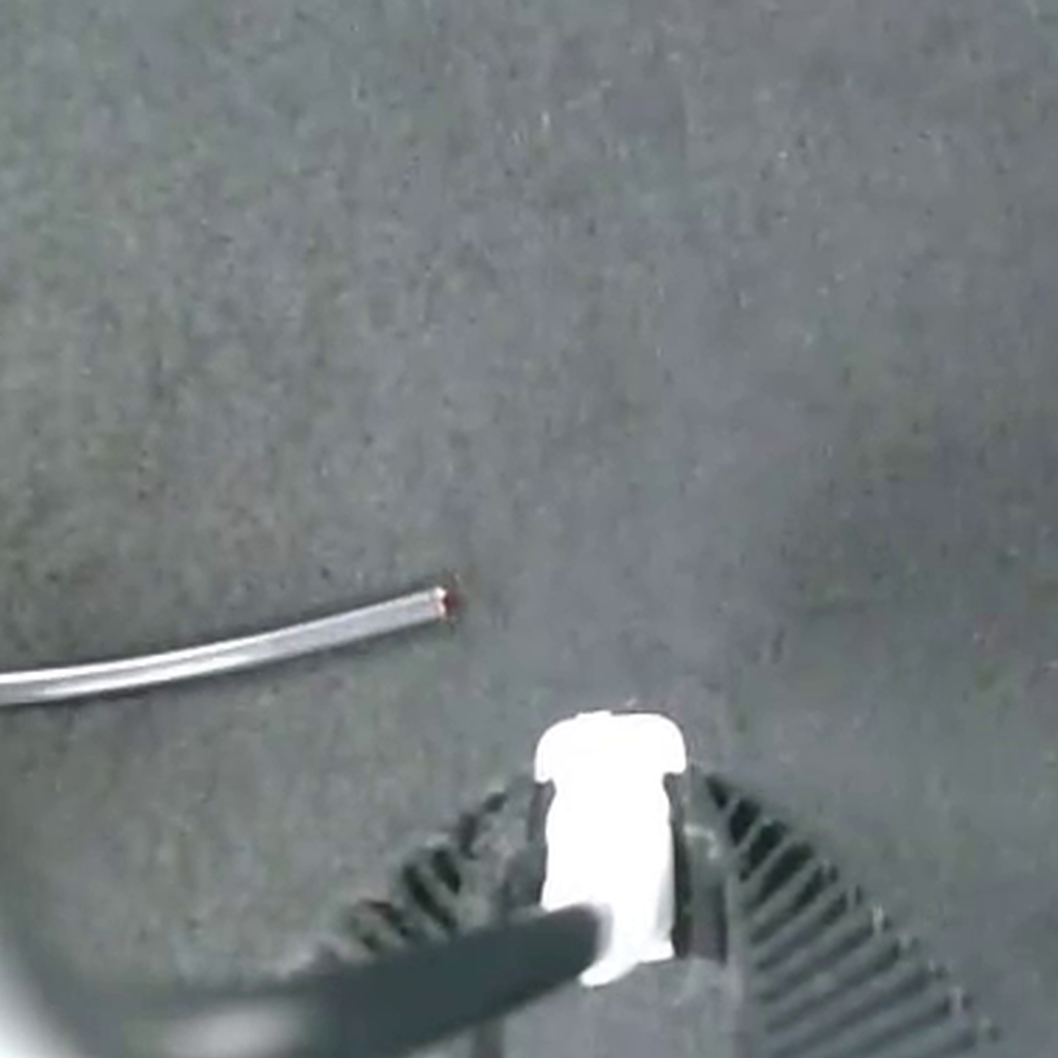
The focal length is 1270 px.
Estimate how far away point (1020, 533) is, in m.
0.18
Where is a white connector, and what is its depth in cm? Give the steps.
Location: (608, 765)
Edges: (547, 849), (673, 849)
Size in the image = 673 - 547 = 126 px
Actual size ~ 1.2 cm
Depth = focal length * actual size / size in the image = 1270 * 1.2 / 126 = 12.1 cm
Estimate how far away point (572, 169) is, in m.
0.17
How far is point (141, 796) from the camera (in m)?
0.17
